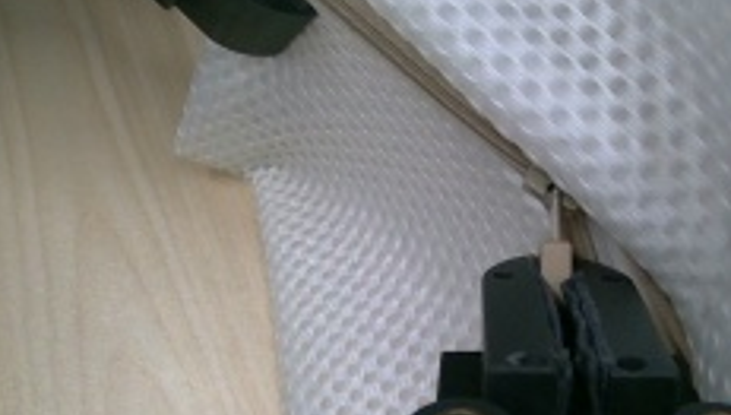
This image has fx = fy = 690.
<question>Report the depth value at the spot at (273, 93).
[A] 263 millimeters [B] 800 millimeters [C] 150 millimeters [D] 458 millimeters</question>
<answer>C</answer>
<question>Depth to the spot at (666, 302), please.
[A] 418 millimeters [B] 913 millimeters [C] 87 millimeters [D] 191 millimeters</question>
<answer>C</answer>
<question>depth from camera for the spot at (672, 289)
[A] 58 millimeters [B] 85 millimeters [C] 124 millimeters</question>
<answer>B</answer>
<question>Give the 3D distance separating the spot at (273, 93) and the spot at (131, 239).
[A] 100 millimeters [B] 52 millimeters</question>
<answer>B</answer>
<question>I want to know how far the spot at (261, 321) is from the spot at (666, 302).
[A] 26 millimeters [B] 49 millimeters [C] 172 millimeters [D] 92 millimeters</question>
<answer>D</answer>
<question>Tell me if the spot at (261, 321) is farther away than the spot at (650, 115).
[A] No [B] Yes</question>
<answer>B</answer>
<question>distance camera the spot at (248, 331)
[A] 275 millimeters [B] 153 millimeters</question>
<answer>B</answer>
